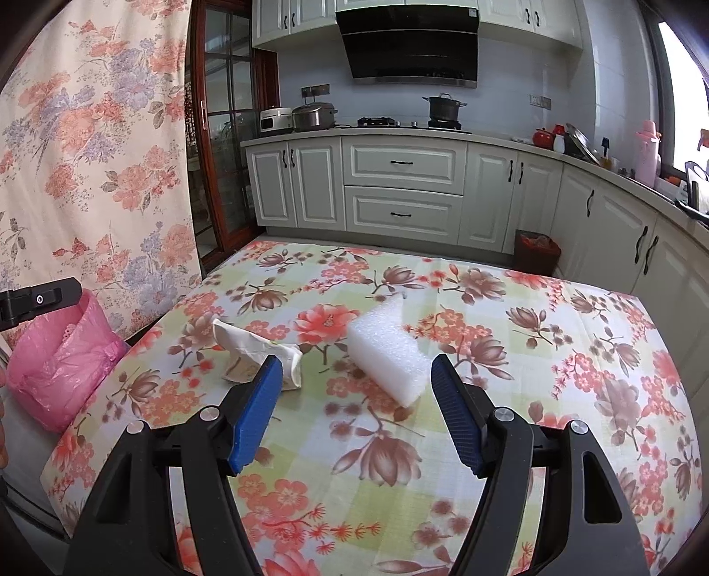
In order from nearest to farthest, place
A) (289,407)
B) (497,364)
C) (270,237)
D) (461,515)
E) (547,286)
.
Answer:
1. (461,515)
2. (289,407)
3. (497,364)
4. (547,286)
5. (270,237)

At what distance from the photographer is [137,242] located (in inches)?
19.97

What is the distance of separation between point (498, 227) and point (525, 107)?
1009 mm

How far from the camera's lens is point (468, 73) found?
50.24 inches

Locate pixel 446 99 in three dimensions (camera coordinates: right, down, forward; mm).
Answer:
(555, -1197, 1312)

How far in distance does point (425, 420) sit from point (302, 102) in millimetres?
2437

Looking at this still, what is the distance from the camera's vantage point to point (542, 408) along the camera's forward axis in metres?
0.20

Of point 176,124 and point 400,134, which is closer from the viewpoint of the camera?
point 176,124

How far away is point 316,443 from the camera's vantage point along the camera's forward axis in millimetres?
201

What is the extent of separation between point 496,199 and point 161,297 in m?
1.63

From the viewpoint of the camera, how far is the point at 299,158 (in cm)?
162.0

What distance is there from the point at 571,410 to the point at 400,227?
5.183 feet

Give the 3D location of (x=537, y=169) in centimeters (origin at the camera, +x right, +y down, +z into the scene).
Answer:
(101.4, -69.0, 116.9)

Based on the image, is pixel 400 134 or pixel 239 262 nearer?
pixel 239 262

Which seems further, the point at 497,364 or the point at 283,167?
the point at 283,167

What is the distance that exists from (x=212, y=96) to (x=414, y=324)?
7.154 feet

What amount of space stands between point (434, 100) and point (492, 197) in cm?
72.6

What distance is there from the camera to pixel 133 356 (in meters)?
0.28

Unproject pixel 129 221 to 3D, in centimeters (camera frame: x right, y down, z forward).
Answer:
(-54.7, -17.2, 47.3)

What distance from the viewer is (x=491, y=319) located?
314 mm

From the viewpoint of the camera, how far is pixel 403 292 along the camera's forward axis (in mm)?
367

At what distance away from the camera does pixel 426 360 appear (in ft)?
0.68

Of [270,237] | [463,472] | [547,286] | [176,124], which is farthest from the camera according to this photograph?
[270,237]
